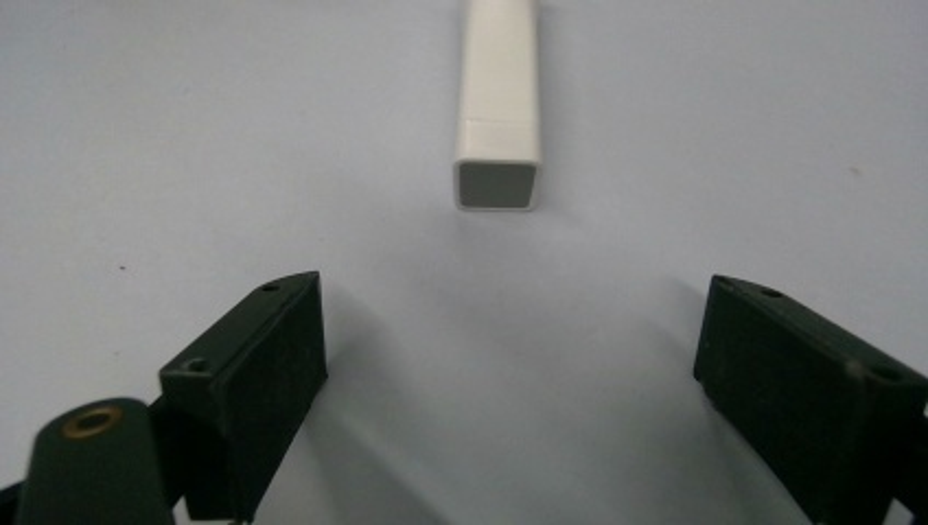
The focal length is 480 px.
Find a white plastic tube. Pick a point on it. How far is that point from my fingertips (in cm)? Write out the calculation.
Where the fingertips would meet: at (500, 289), depth ≈ 11.2 cm
White plastic tube: at (497, 162), depth ≈ 10.3 cm
Forward = object depth - fingertip depth = 10.3 - 11.2 = -0.9 cm
Right of the fingertips ≈ -0.1 cm
Down from the fingertips ≈ -2.8 cm
Total distance = √(forward² + right² + down²) = √((-0.9)² + (-0.1)² + (-2.8)²) = 2.9 cm
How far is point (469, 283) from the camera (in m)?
0.112
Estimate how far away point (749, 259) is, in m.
0.114
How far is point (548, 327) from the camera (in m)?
0.106
